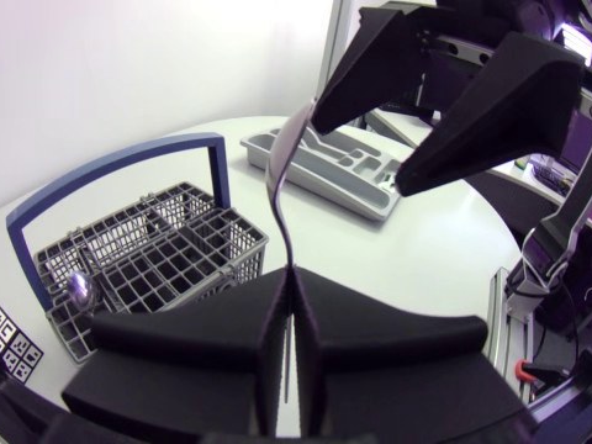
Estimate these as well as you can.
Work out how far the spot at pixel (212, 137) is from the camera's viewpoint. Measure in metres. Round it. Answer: The range from the camera to the spot at pixel (212, 137) is 0.24 m.
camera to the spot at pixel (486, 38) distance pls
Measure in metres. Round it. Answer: The spot at pixel (486, 38) is at a depth of 0.08 m.
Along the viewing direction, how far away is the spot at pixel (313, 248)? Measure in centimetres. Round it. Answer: The spot at pixel (313, 248) appears at a camera distance of 45 cm.
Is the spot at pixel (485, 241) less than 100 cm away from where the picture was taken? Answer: Yes.
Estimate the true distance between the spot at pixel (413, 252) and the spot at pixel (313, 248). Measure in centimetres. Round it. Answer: The spot at pixel (413, 252) and the spot at pixel (313, 248) are 19 cm apart.
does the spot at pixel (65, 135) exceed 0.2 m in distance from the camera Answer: Yes.
